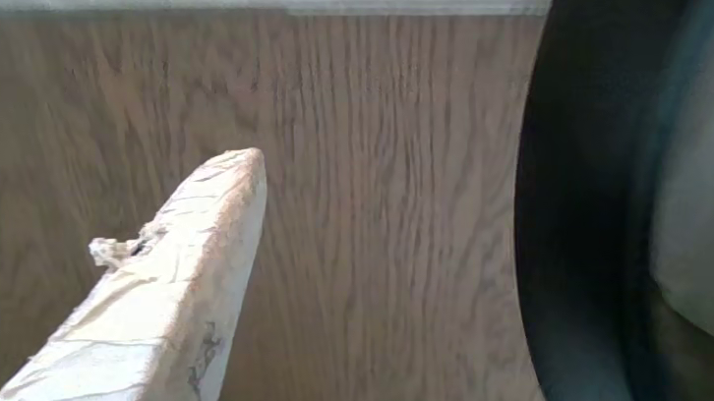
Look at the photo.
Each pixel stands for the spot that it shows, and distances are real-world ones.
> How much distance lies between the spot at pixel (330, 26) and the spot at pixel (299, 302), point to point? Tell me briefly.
Around 22.9 centimetres.
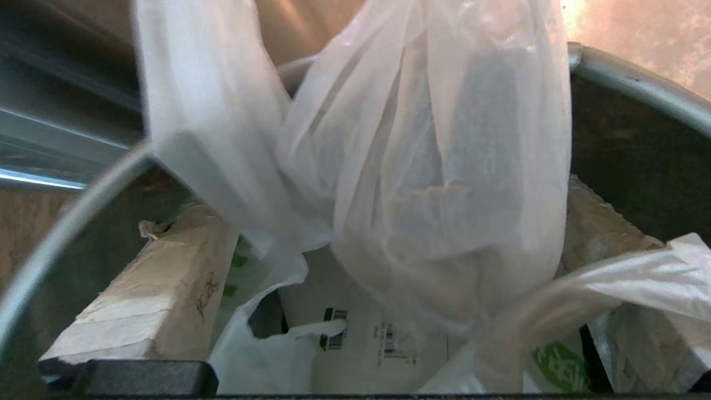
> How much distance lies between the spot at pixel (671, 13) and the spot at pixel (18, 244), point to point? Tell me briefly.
Around 70.1 centimetres.
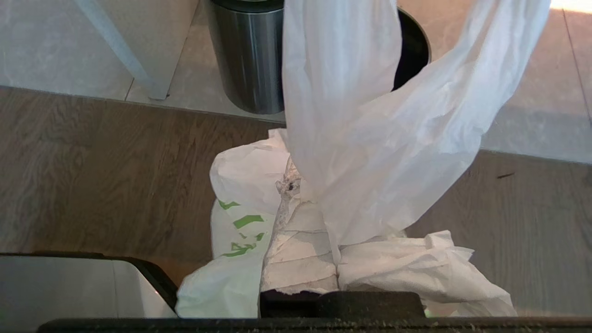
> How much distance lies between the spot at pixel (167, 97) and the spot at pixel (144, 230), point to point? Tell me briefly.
Around 34.6 centimetres.
